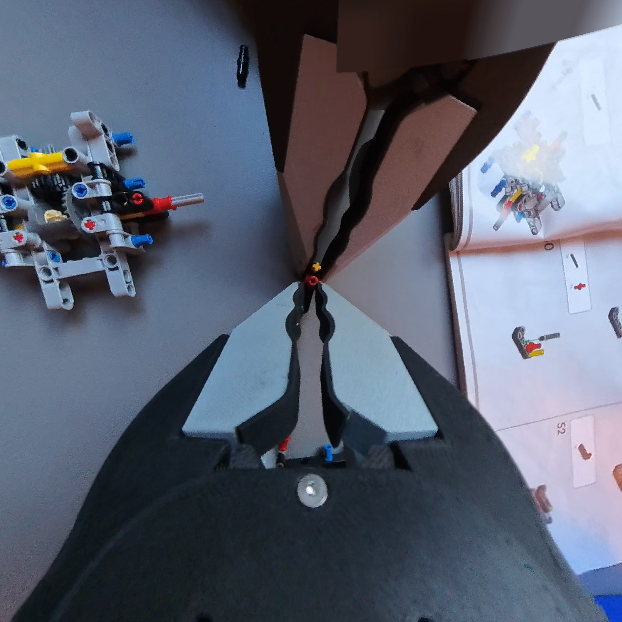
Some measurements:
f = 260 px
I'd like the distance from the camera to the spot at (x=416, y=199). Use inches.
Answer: I'd say 4.6 inches.
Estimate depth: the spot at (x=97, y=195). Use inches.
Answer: The depth is 4.9 inches.
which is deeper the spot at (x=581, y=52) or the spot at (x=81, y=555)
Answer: the spot at (x=581, y=52)
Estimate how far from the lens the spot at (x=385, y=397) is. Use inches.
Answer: I'd say 2.9 inches.
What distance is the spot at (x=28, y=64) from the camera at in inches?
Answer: About 5.4 inches from the camera.
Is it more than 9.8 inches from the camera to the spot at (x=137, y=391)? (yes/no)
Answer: No
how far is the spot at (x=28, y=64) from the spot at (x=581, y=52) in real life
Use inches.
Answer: Close to 12.4 inches.
